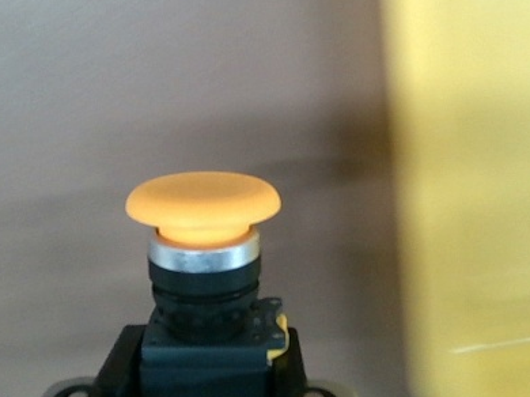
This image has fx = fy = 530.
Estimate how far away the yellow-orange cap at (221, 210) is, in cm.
13.4
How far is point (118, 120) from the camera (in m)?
0.209
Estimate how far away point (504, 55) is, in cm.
21.3
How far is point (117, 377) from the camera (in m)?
0.128
